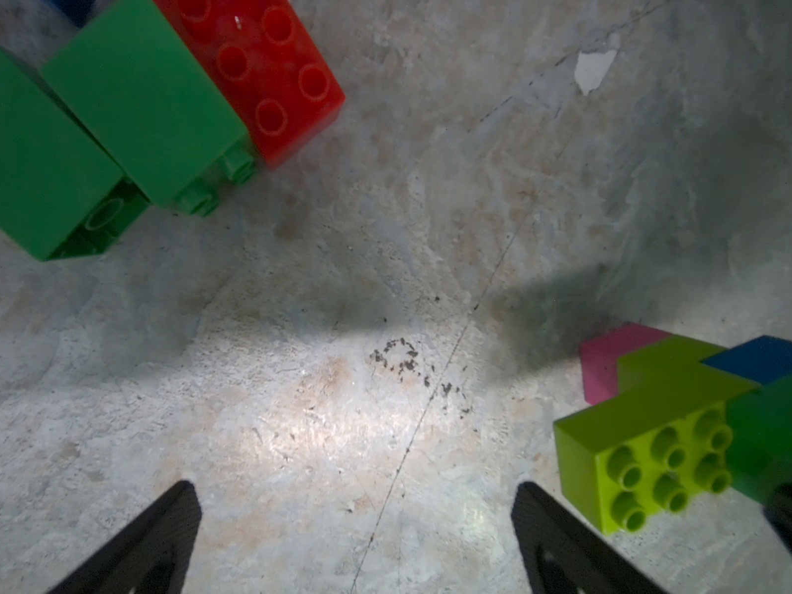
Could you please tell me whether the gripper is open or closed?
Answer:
The gripper is open.
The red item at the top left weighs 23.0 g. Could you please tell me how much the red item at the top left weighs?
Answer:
23.0 g
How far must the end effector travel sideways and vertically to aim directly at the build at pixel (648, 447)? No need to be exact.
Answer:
Shift 92 mm right and 3 mm up.
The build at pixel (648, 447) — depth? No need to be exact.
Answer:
About 105 mm.
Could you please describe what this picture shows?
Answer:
Two groups of colourful toy building bricks sit on a worn, mottled grey surface, with the dark tips of a gripper visible at the bottom.
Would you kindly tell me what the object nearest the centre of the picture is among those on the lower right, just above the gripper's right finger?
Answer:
It is a lime green toy building brick with round studs.
